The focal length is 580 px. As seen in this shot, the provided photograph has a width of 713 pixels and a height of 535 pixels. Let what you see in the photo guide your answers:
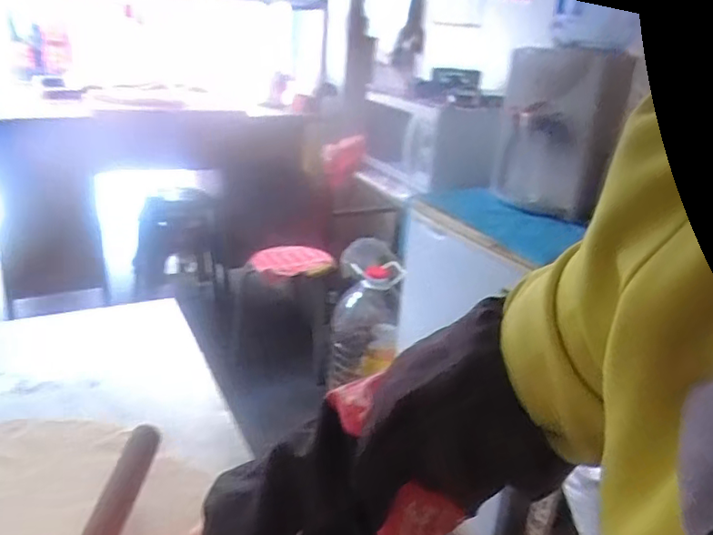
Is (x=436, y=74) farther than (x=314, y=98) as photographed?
No

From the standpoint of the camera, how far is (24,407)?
2.183ft

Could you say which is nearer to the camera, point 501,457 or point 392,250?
point 501,457

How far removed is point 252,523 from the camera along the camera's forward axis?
1.260ft

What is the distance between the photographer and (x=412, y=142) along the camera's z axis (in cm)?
187.7

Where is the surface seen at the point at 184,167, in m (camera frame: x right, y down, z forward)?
(-0.767, -0.443, 2.562)

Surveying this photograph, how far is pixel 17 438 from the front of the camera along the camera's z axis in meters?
0.614

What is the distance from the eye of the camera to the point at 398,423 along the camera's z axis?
34.2 cm

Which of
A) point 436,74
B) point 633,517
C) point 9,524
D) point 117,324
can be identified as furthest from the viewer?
point 436,74

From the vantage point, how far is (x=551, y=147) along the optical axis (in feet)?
4.323

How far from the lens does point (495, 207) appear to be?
4.689ft

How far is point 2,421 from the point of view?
2.084 feet

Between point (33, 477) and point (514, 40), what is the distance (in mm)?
1958

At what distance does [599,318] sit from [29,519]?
53.7 centimetres

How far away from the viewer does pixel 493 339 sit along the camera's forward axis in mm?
320

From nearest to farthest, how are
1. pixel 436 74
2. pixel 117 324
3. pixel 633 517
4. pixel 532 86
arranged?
pixel 633 517 → pixel 117 324 → pixel 532 86 → pixel 436 74

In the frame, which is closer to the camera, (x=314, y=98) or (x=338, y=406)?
(x=338, y=406)

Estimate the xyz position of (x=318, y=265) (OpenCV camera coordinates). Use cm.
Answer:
(-15.0, -0.9, 228.6)

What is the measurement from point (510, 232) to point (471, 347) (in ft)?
3.447

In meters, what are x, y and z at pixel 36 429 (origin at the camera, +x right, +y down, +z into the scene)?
(-0.347, 0.176, 0.626)

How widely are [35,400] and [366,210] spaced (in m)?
2.289

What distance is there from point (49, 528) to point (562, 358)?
0.488 metres

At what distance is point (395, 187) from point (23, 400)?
1491 mm
